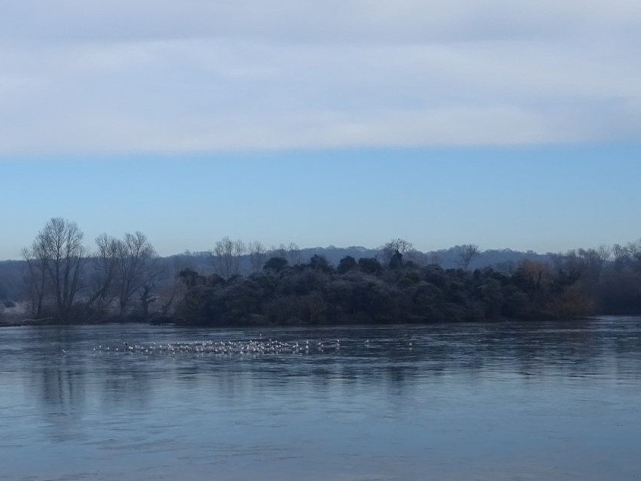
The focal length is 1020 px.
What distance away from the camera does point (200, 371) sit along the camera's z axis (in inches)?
849

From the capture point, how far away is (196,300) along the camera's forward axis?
55.8 m

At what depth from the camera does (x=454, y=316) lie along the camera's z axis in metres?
57.1

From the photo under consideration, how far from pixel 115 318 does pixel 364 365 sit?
5402 centimetres

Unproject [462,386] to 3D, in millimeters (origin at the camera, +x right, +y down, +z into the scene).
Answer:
(2453, 2556, 18052)

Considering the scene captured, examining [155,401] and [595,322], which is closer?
[155,401]

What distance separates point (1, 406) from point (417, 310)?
41.7m

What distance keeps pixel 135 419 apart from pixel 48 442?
216cm

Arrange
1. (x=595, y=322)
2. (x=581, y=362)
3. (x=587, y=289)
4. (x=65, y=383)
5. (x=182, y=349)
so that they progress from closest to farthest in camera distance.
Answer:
(x=65, y=383) → (x=581, y=362) → (x=182, y=349) → (x=595, y=322) → (x=587, y=289)

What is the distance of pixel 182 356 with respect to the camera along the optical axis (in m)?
27.1

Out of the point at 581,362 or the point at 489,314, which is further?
the point at 489,314

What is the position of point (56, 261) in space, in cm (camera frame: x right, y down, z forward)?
(-1965, 149, 7416)

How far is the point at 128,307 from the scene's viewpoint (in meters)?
76.7

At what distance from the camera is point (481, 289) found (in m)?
58.6

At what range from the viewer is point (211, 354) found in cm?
2798

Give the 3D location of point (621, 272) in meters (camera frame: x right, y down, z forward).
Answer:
(22.77, 2.57, 81.30)

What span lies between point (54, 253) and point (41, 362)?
49.9 metres

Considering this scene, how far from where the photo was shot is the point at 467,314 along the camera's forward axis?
57426 millimetres

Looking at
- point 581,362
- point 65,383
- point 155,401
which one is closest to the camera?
point 155,401

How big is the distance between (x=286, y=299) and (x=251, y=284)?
8.07ft

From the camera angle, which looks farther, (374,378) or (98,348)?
(98,348)

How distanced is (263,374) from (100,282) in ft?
194

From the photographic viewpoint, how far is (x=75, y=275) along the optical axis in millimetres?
75004
